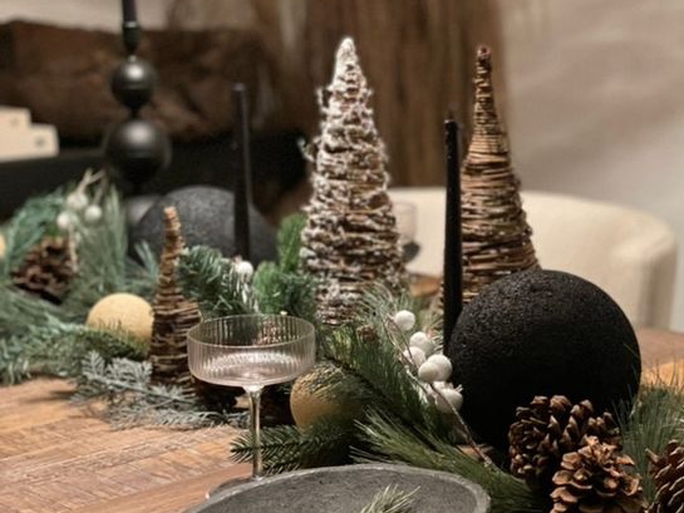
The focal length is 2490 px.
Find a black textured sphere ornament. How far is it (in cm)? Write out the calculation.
Pixel: (541, 349)
Edge pixels: (453, 366), (634, 331)
Span in pixels = √((634 − 453)² + (366 − 331)²) = 184 px
Real span ≈ 14.7 cm
Distance from the camera = focal length × real span / span in pixels = 2490 × 14.7 / 184 = 198.9 cm
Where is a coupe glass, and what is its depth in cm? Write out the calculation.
Pixel: (251, 358)
Edge pixels: (190, 366), (314, 349)
Span in pixels = √((314 − 190)² + (366 − 349)²) = 125 px
Real span ≈ 9.9 cm
Distance from the camera = focal length × real span / span in pixels = 2490 × 9.9 / 125 = 197.2 cm
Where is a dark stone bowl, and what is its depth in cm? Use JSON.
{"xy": [324, 508], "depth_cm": 184.8}
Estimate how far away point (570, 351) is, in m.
1.98
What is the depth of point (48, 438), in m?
2.16
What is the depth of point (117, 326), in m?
2.33
